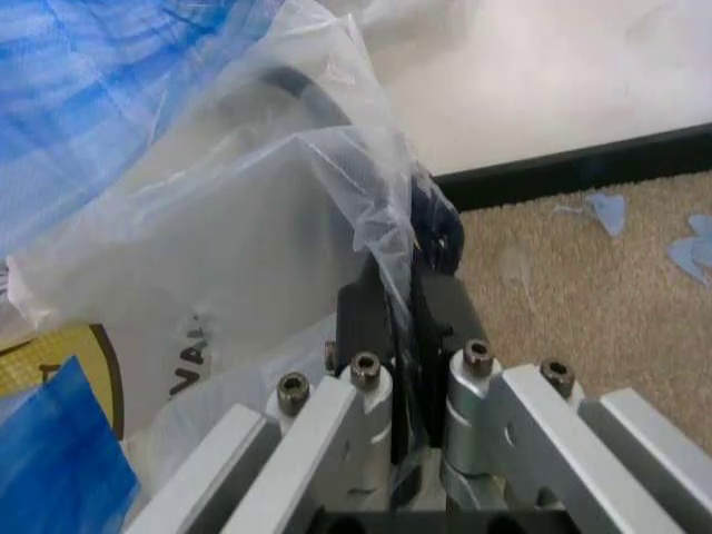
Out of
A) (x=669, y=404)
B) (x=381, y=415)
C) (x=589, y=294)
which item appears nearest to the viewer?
(x=381, y=415)

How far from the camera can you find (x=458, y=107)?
0.416 meters

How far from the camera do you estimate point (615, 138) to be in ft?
1.451

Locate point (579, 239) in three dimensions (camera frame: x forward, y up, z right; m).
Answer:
(0.438, 0.029, 0.275)

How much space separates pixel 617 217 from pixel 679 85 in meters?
0.122

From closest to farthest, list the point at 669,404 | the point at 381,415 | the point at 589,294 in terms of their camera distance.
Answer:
the point at 381,415 < the point at 669,404 < the point at 589,294

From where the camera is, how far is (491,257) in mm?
453

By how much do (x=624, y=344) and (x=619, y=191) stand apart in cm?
16.4

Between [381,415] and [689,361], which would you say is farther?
[689,361]

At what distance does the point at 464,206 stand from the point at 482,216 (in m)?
0.026

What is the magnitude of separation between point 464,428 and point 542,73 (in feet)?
1.318

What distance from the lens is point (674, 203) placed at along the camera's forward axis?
43.1cm

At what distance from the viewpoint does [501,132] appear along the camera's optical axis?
0.439m

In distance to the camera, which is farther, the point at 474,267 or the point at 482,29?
the point at 474,267

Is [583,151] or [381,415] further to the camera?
[583,151]

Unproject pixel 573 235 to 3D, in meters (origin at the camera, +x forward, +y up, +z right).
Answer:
(0.442, 0.033, 0.270)

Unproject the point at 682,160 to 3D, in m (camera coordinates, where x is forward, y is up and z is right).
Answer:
(0.442, 0.103, 0.406)

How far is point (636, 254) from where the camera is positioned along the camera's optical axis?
0.412m

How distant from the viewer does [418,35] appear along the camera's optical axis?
35.4cm

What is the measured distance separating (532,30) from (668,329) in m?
0.271

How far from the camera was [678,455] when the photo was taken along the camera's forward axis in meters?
0.064

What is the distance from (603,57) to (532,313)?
0.723ft

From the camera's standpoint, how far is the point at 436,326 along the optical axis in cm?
10.1
